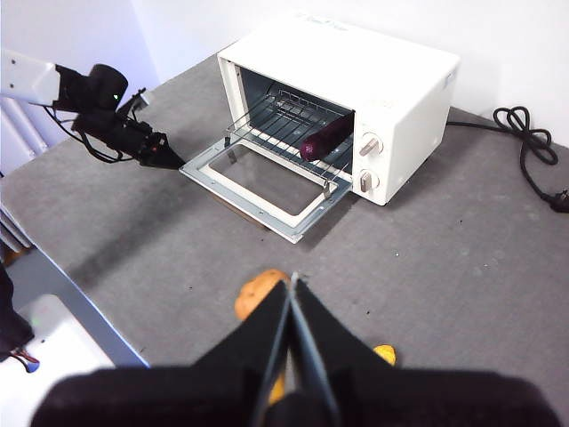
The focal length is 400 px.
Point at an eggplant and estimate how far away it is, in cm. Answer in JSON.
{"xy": [321, 142], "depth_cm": 65.5}
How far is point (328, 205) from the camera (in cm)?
67.6
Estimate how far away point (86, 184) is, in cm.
80.7
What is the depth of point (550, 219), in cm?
66.6
